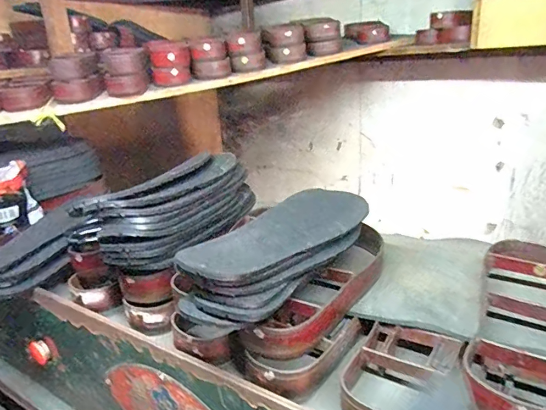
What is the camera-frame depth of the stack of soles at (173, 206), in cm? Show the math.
Edge pixels: (98, 244), (249, 185)
Actual size parallel to the image plane ≈ 23.2 cm
Size in pixels = sqrt((249 - 98)^2 + (244 - 185)^2) = 162 px
Focal length ≈ 430 px
Distance = focal length * actual size / size in pixels = 430 * 23.2 / 162 = 61.6 cm
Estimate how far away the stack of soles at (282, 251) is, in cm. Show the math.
Edge pixels: (178, 306), (369, 211)
Actual size parallel to the image plane ≈ 26.0 cm
Size in pixels = sqrt((369 - 178)^2 + (306 - 211)^2) = 213 px
Distance = focal length * actual size / size in pixels = 430 * 26.0 / 213 = 52.5 cm
